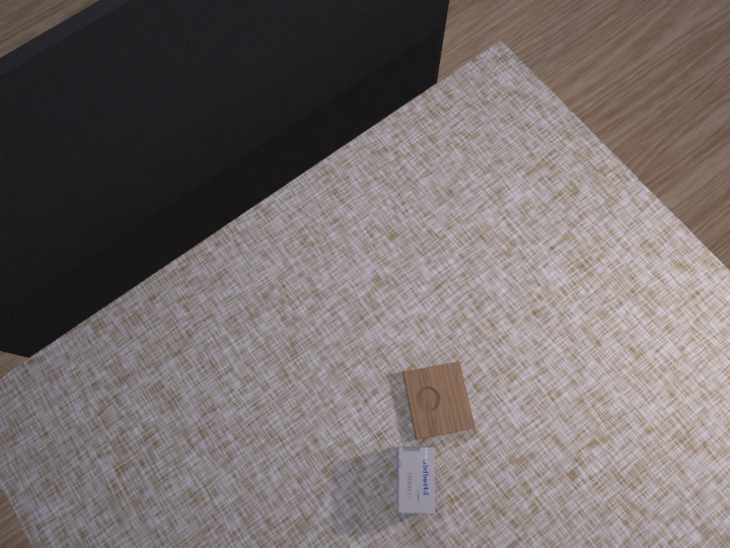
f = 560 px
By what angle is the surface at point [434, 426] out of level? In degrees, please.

about 0°

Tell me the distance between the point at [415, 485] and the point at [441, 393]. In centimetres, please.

about 12 cm

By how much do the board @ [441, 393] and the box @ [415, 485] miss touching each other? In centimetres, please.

about 1 cm

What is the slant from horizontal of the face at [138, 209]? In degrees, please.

about 90°

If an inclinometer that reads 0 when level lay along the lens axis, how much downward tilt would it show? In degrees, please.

about 73°

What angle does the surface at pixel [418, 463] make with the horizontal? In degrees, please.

about 0°

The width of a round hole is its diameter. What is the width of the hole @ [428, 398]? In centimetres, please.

about 3 cm

